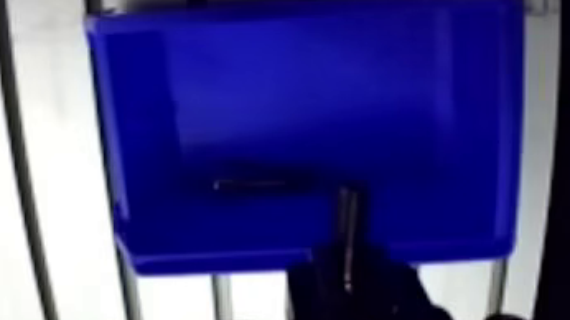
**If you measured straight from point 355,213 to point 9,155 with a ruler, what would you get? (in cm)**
20.9 cm.

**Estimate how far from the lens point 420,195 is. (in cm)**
28.5 cm.

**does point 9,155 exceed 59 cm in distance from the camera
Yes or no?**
No.

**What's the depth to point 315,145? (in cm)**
30.4 cm.

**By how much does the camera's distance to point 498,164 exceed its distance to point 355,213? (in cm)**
6.1 cm.

